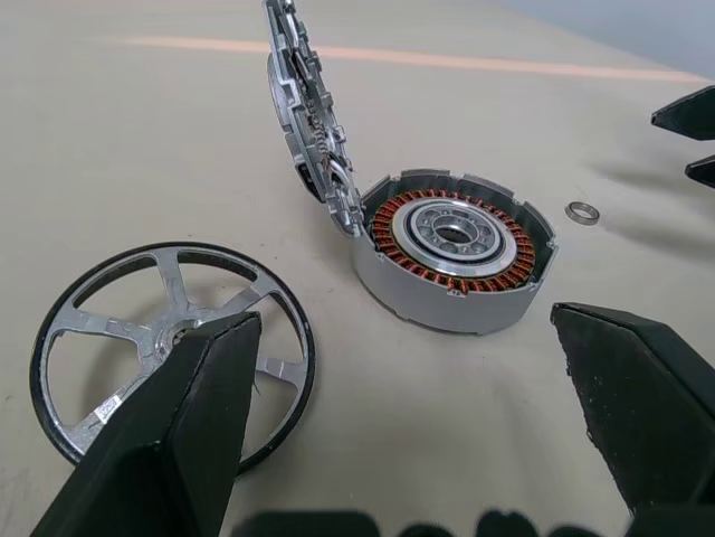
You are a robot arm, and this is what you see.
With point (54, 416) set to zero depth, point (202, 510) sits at -5 cm.
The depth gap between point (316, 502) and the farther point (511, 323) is 6 cm.
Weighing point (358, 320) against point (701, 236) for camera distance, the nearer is point (358, 320).
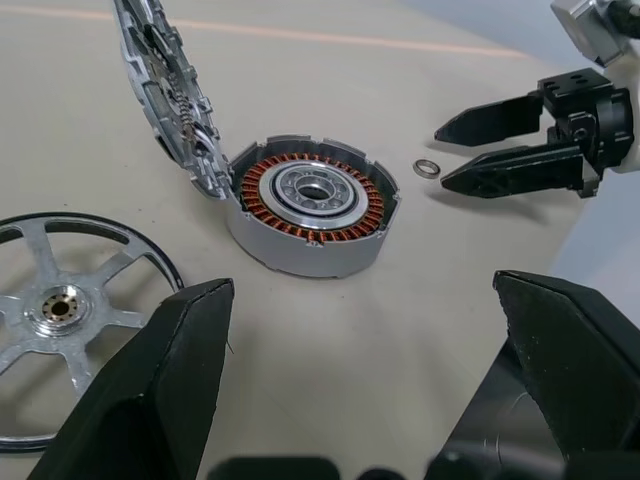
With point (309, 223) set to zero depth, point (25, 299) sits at -5 cm.
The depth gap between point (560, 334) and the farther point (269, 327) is 8 cm.
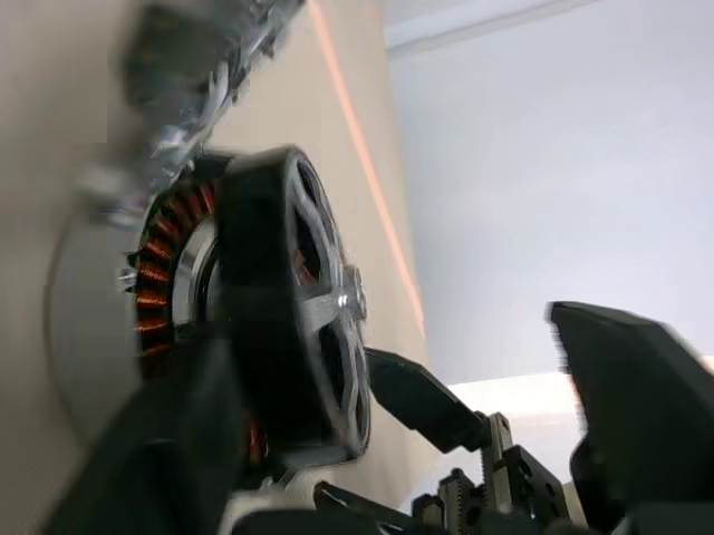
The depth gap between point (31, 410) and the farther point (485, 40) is 77 cm.
